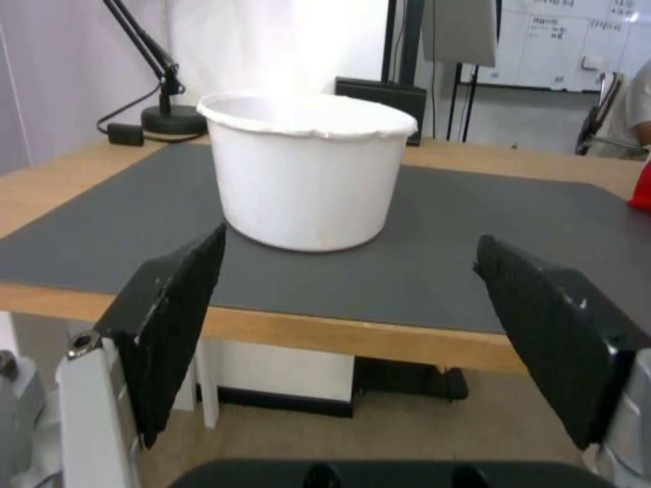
Find out if the spot at pixel x=417, y=310 is farther than 60 cm from the camera
Yes or no?

No

Find out if the spot at pixel x=266, y=387 is farther than 90 cm from the camera
Yes or no?

Yes

Find out if the spot at pixel x=203, y=287 is farther than 20 cm from the camera
Yes or no?

No

Find out if the spot at pixel x=110, y=389 is farther than 10 cm from the camera
Yes or no?

No

Find out if the spot at pixel x=384, y=284 is farther than 10 cm from the camera
Yes or no?

Yes

